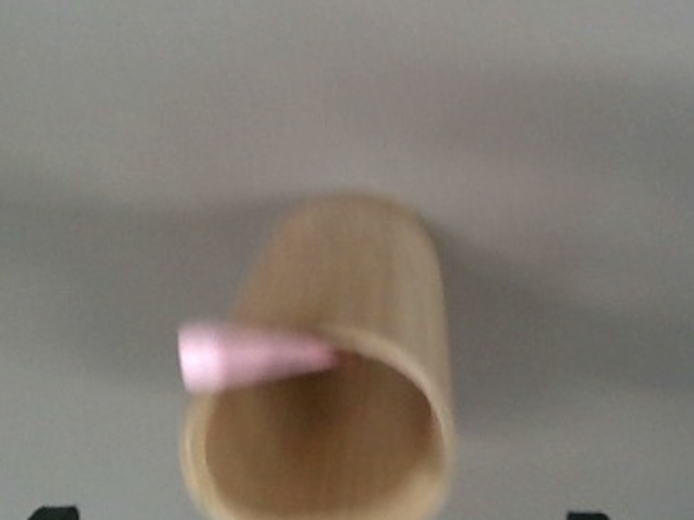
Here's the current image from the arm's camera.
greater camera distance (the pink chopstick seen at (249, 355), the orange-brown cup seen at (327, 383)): The orange-brown cup.
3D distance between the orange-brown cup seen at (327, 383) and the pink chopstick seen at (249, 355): 11 cm.
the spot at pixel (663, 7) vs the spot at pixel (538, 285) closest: The spot at pixel (663, 7).
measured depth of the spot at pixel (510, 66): 32 cm.
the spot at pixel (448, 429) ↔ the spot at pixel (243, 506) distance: 7 cm.
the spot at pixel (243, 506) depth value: 26 cm.
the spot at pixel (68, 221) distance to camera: 36 cm.
